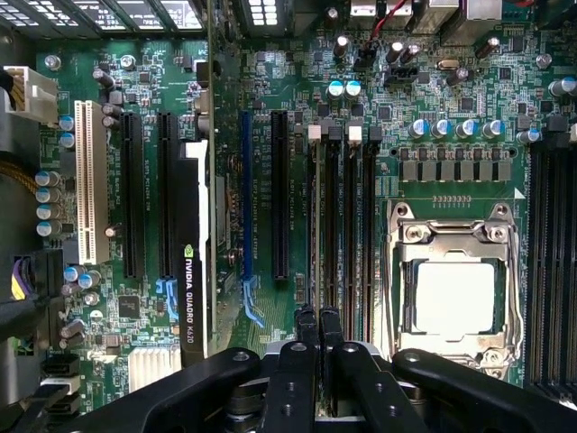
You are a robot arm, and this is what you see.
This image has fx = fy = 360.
| the spot at pixel (204, 134) vs the spot at pixel (183, 115) nearer camera | The spot at pixel (204, 134). |
| estimated 3D distance, the spot at pixel (163, 276) to the spot at pixel (204, 134) | 9.1 centimeters. |
| the spot at pixel (530, 232)-the spot at pixel (181, 279) closer to camera | The spot at pixel (181, 279). |
| depth to the spot at pixel (138, 253) | 19.6 centimeters. |
| the spot at pixel (151, 23) distance to camera | 18.4 centimeters. |
